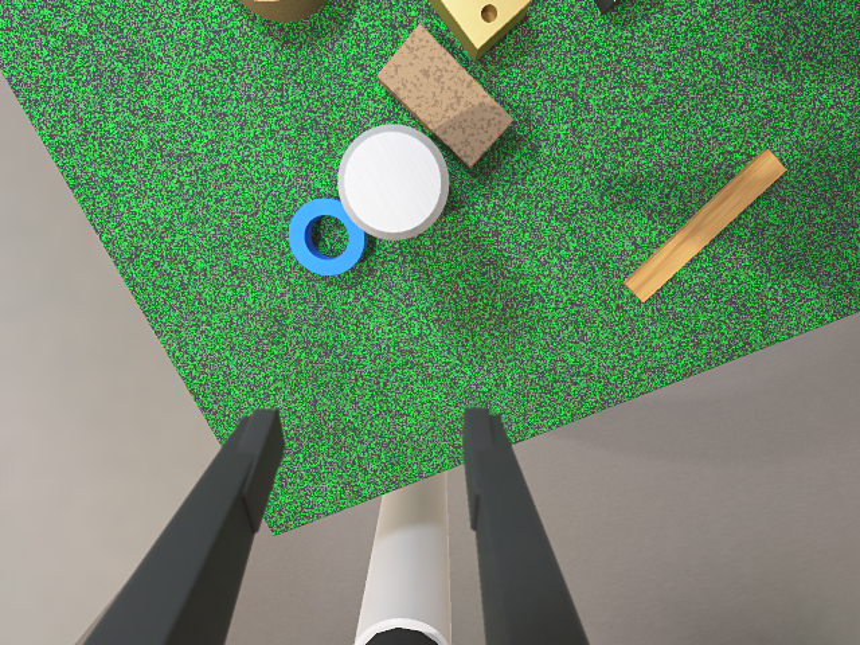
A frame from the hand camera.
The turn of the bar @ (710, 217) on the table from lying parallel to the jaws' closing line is 47 deg.
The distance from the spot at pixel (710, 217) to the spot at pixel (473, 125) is 18.4 centimetres.
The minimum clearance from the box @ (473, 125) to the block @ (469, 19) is 1.2 centimetres.
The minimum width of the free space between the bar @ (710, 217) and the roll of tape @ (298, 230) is 19.6 centimetres.
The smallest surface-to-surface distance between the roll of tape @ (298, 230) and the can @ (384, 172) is 1.3 centimetres.
